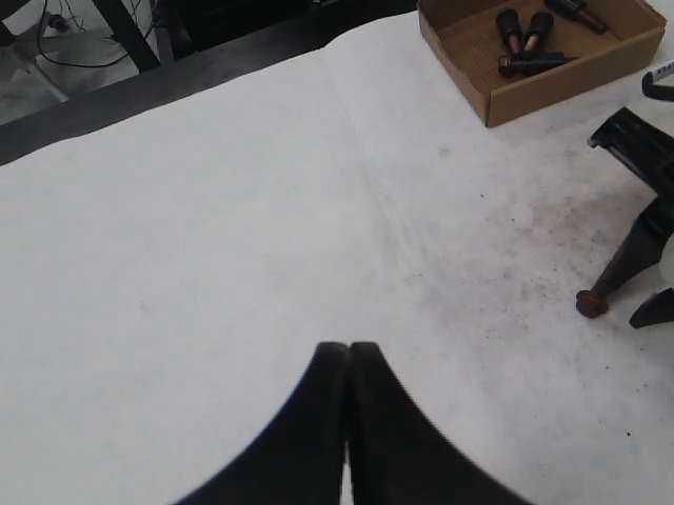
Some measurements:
hey which is further back, the point at 100,98 or the point at 33,240
Use a full sentence.

As for the point at 100,98 and the point at 33,240, the farther away is the point at 100,98.

hey which is further back, the point at 24,97 or the point at 590,149
Use a full sentence.

Of the point at 24,97 and the point at 590,149, the camera is farther from the point at 24,97.

Depth to the point at 372,263, please. Use a full sentence.

From the viewpoint of this photo, the point at 372,263 is 15.7 in away.

Range to the point at 600,102? Use a full sentence.

The depth at the point at 600,102 is 17.3 in.

How much is the distance from the point at 24,97 to the point at 600,102? Use a full sentence.

The segment joining the point at 24,97 and the point at 600,102 has a length of 79.0 in.

Give me the range from the camera to the point at 272,357. Use a full sentence.

The distance between the lens and the point at 272,357 is 14.7 in.

